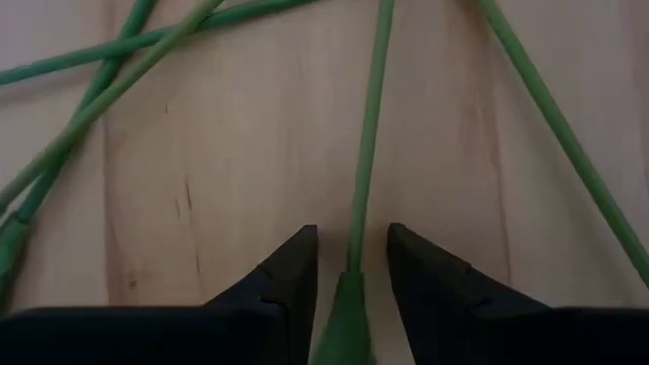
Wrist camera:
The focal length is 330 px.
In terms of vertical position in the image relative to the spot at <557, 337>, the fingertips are further up.
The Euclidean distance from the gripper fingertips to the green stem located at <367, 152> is 3.0 centimeters.
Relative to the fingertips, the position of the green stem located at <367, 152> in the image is higher.
